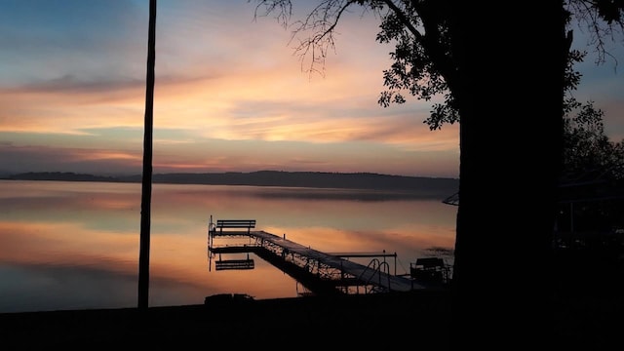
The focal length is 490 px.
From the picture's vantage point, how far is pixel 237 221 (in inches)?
1594

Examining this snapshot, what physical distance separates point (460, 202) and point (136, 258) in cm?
3740

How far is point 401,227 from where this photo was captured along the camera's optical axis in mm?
73562

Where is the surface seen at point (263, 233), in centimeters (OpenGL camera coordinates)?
(-424, -510, -4294)

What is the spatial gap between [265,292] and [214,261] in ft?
39.1

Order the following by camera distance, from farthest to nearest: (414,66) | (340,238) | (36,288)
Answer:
(340,238), (36,288), (414,66)

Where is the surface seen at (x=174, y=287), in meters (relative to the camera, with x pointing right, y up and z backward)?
(-8.08, -6.54, -28.62)

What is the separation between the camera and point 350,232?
65.6 m

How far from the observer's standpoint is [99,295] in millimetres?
26141

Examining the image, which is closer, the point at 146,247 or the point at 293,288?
the point at 146,247

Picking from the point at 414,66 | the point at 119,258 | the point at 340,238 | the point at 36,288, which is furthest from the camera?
the point at 340,238

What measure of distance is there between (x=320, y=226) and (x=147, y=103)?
6628cm

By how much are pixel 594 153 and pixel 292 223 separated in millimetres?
48301

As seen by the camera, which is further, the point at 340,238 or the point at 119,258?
the point at 340,238

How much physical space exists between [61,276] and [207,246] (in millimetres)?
15789

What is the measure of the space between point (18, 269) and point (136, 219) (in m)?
38.9

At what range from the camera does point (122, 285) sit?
94.5ft

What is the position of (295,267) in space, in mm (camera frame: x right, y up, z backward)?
(-1011, -5791, -30719)

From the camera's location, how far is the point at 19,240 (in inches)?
1826

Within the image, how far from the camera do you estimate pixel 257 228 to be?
220ft

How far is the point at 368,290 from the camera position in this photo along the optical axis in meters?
22.7

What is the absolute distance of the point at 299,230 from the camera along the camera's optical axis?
66062 millimetres

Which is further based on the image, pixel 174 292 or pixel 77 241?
pixel 77 241
